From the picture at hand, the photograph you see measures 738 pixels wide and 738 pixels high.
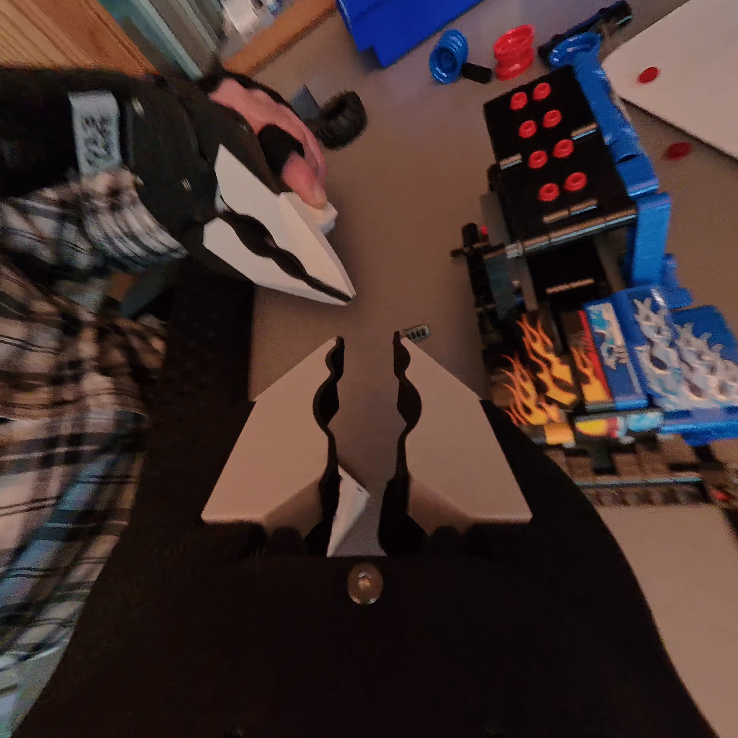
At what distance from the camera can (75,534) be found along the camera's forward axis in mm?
245

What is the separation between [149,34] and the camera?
3177 millimetres

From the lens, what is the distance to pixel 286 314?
273 mm

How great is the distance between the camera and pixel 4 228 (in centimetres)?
28.9

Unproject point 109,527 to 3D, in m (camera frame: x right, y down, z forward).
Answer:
(-0.225, 0.138, 0.268)

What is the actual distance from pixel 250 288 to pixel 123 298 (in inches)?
20.08

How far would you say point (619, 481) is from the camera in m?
0.122

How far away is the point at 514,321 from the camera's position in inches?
4.66

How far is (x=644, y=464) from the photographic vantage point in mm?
119

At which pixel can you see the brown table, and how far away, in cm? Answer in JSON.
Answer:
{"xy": [399, 207], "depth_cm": 26.4}

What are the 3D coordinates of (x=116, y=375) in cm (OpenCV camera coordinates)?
(-23.2, 0.6, 28.5)

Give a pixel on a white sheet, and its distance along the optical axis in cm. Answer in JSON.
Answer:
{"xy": [678, 80], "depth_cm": 19.4}

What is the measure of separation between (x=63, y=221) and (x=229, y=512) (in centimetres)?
42.0

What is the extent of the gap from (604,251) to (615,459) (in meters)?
0.082

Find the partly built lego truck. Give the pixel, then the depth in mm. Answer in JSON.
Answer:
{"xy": [579, 279], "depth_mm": 120}

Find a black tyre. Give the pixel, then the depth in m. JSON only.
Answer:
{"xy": [343, 118], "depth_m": 0.317}

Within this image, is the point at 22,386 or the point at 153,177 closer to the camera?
the point at 153,177

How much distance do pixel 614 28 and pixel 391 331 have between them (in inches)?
11.09

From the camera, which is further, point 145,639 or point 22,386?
point 22,386

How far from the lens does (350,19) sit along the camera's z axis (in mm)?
320

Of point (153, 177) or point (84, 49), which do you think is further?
point (84, 49)
